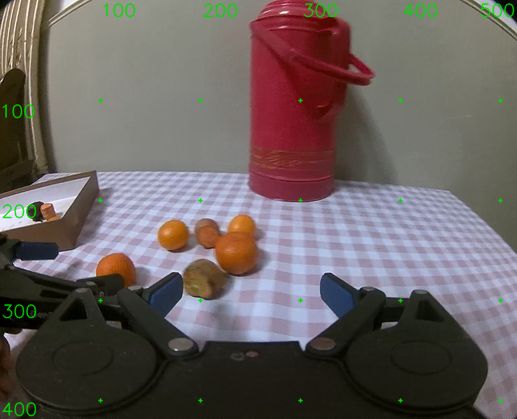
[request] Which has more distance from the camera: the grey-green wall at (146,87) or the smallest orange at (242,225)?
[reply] grey-green wall
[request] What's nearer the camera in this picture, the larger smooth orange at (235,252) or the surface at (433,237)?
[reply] larger smooth orange at (235,252)
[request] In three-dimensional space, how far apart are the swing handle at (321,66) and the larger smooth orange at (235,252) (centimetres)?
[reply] 22.9
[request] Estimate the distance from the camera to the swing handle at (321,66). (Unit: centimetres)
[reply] 23.1
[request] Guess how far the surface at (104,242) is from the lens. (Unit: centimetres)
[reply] 26.6
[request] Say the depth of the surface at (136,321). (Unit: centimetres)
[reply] 6.5
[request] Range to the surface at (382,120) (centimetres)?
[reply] 42.0
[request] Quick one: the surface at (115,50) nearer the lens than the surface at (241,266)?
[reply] no
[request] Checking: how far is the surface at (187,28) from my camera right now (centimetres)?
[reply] 38.8
